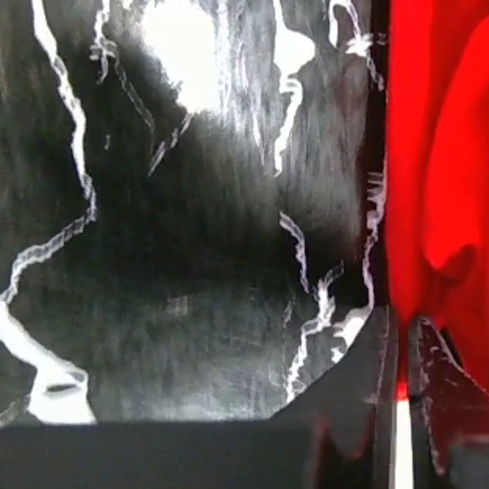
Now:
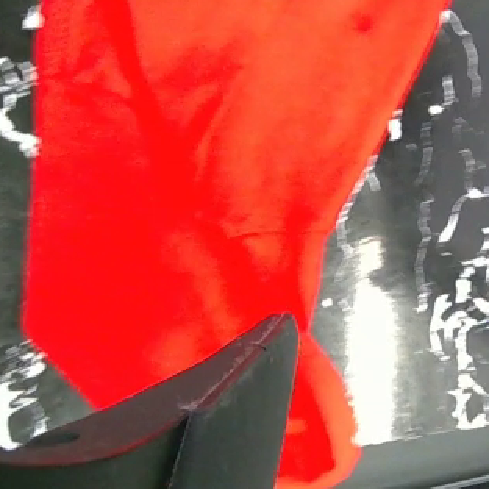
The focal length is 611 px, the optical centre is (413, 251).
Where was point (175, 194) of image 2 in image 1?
out of view
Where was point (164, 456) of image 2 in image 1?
on the gripper
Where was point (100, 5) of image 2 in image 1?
out of view
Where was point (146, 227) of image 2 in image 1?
out of view
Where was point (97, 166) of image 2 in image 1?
out of view
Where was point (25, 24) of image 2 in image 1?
out of view
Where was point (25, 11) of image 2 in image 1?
out of view
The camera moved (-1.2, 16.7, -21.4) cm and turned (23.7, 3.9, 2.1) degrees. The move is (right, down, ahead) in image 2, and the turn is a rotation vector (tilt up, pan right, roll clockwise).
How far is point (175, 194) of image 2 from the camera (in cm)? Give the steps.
Match in image 1: out of view, so can't triangulate
Depth by eye: about 27.5 cm
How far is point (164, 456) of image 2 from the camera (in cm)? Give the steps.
Match in image 1: it moves with the camera, so can't triangulate
Depth by eye: about 7.1 cm
